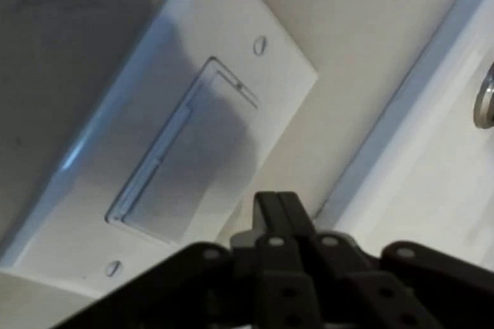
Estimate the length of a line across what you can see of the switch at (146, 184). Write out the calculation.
Real span ≈ 12.2 cm
Endpoints: (75, 292), (265, 6)
Span in pixels = √((265 − 75)² + (292 − 6)²) = 343 px
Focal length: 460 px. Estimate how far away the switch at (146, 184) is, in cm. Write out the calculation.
Depth = focal length × real span / span in pixels = 460 × 12.2 / 343 = 16.4 cm
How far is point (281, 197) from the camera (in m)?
0.159
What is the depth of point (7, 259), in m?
0.144
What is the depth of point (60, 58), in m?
0.132
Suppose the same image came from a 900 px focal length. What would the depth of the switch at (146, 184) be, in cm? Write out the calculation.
Depth = focal length × real span / span in pixels = 900 × 12.2 / 343 = 32.0 cm
